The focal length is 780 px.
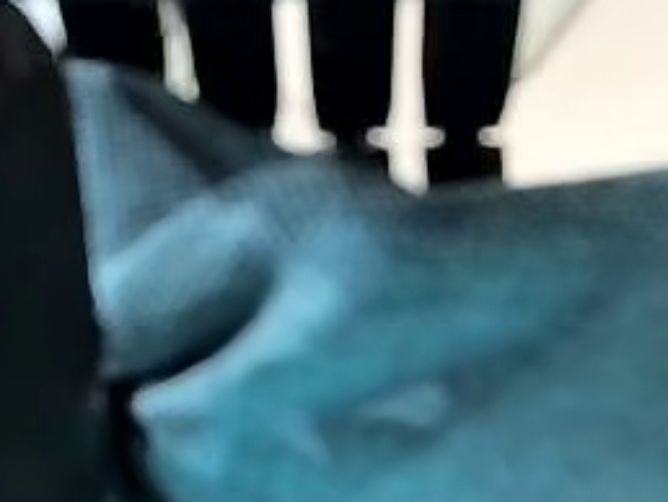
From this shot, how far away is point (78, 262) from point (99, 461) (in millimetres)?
24

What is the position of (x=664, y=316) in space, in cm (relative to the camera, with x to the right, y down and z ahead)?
(4.0, 0.8, 9.6)

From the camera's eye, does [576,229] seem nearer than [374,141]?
Yes

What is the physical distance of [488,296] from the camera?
9.3 cm

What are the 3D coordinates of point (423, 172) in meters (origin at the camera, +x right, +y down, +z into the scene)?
(0.014, -0.013, 0.126)

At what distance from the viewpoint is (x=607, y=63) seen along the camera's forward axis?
73.8cm

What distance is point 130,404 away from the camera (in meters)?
0.092

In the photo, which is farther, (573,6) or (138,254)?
(573,6)

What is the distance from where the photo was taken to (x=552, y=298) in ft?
0.313

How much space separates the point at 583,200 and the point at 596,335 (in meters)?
0.017

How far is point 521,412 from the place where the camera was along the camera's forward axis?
94 mm

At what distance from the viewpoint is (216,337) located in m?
0.093

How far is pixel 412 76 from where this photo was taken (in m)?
0.125

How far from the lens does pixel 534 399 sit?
0.308ft

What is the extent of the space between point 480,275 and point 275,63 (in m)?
0.052

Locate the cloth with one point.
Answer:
[547,485]

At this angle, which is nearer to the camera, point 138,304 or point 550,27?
point 138,304
